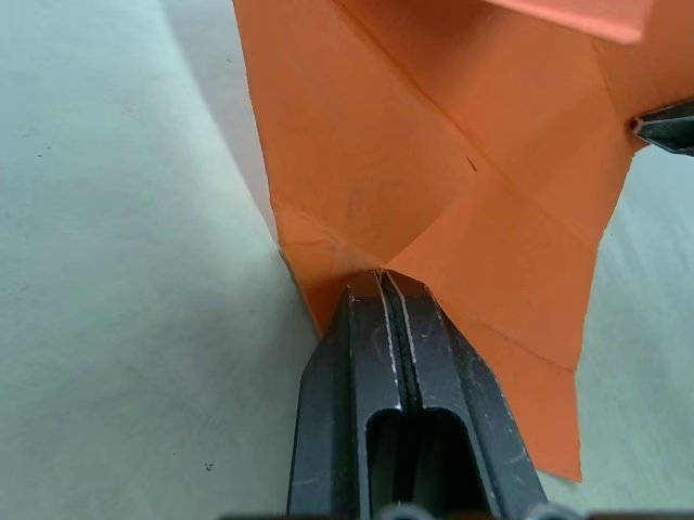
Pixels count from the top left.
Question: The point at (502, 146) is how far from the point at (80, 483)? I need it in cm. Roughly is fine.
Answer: Approx. 13 cm.

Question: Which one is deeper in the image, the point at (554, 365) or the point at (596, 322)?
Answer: The point at (596, 322).

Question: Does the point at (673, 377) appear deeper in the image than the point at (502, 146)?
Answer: Yes.

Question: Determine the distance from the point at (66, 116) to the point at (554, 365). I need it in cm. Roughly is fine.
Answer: Approx. 13 cm.

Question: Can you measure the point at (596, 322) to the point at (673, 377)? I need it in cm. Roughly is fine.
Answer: Approx. 5 cm.

